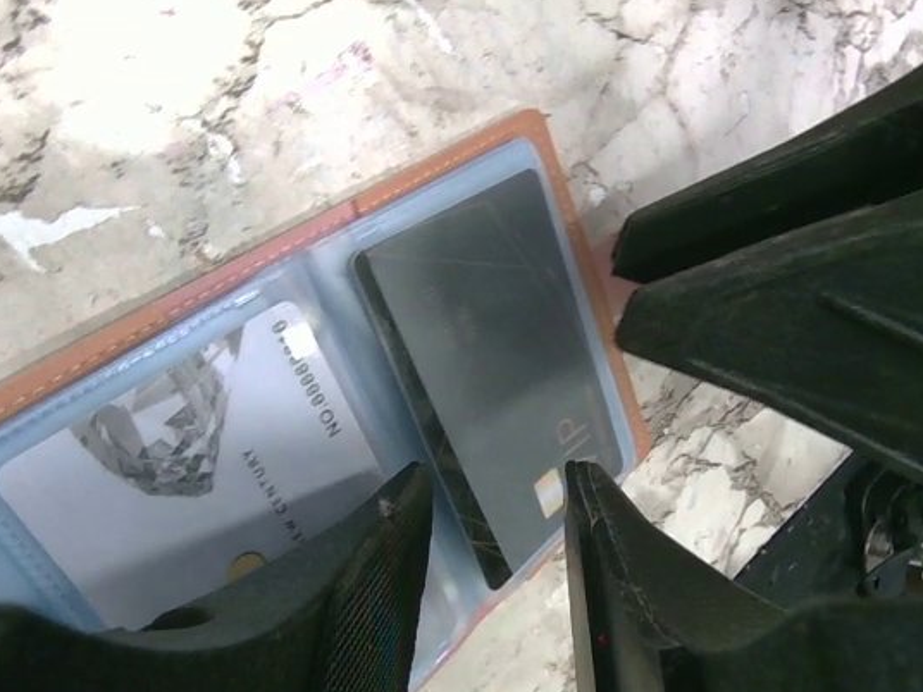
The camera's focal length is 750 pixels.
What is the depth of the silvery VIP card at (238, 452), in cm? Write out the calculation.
Physical size ≈ 5.3 cm
Edges: (53, 560), (342, 393)
Size in pixels = √((342 − 53)² + (560 − 393)²) = 334 px
Distance from the camera = focal length × physical size ÷ size in pixels = 750 × 5.3 ÷ 334 = 11.9 cm
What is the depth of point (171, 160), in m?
0.126
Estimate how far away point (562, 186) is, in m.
0.188
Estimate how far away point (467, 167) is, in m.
0.162
